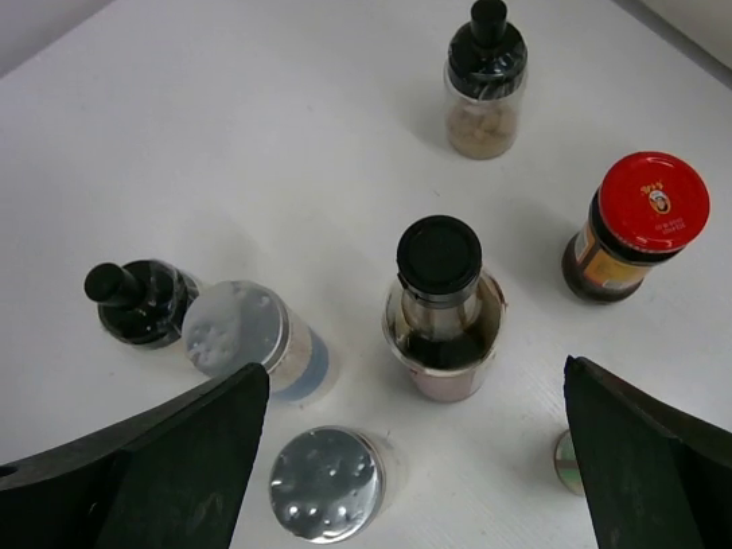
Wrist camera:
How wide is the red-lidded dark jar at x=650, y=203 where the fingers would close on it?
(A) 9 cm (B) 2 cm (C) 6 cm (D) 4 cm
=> C
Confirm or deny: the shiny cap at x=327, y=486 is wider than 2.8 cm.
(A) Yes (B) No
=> A
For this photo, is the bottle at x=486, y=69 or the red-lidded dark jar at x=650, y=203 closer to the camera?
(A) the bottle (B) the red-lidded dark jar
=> B
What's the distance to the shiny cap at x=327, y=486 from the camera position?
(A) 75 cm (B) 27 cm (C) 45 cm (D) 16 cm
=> B
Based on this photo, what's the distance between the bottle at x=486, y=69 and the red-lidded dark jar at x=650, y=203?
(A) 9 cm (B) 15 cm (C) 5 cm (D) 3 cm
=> B
